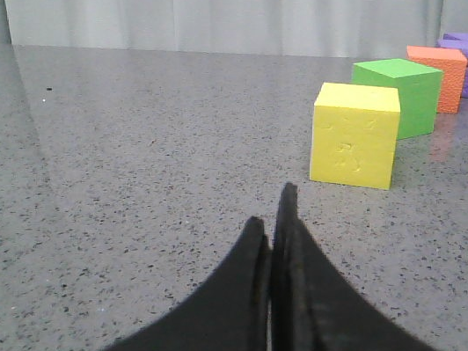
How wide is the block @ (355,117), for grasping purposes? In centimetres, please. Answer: Around 5.9 centimetres across.
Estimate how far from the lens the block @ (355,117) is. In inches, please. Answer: Close to 11.9 inches.
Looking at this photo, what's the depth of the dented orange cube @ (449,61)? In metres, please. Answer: Approximately 0.459 metres.
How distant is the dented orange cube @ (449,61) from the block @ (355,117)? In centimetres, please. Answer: ~21.3 centimetres
